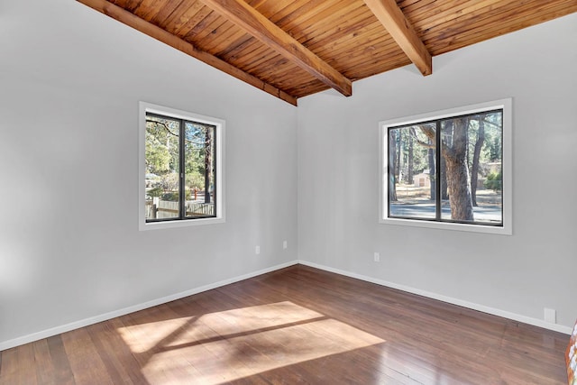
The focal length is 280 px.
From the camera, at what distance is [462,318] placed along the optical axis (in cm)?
286

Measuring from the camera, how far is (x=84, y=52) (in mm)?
2771

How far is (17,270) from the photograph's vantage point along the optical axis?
7.99 ft

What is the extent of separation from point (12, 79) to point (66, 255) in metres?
1.61

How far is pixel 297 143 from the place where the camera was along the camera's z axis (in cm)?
496

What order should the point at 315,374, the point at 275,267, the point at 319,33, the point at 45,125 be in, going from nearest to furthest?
the point at 315,374 < the point at 45,125 < the point at 319,33 < the point at 275,267

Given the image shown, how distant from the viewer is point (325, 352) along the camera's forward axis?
2.30 m

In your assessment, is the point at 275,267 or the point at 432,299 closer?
the point at 432,299

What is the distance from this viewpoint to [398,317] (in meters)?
2.90

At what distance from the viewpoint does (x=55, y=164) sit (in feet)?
8.57

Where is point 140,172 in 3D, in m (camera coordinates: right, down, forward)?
(-1.65, -0.22, 3.12)

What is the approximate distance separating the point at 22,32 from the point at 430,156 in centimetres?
440

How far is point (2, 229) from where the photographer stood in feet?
7.77

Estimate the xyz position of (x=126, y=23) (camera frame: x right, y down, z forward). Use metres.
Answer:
(-1.77, -1.84, 3.06)

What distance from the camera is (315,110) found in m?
4.68

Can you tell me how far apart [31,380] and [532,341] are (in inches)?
156

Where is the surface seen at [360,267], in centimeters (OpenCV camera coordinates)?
(106, 110, 412)

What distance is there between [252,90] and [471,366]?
4085 mm

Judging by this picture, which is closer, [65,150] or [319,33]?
[65,150]

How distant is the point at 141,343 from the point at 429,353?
8.01 feet

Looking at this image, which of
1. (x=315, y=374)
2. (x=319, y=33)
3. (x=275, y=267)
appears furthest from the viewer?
(x=275, y=267)

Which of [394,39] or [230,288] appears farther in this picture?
[230,288]

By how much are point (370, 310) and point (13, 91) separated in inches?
157
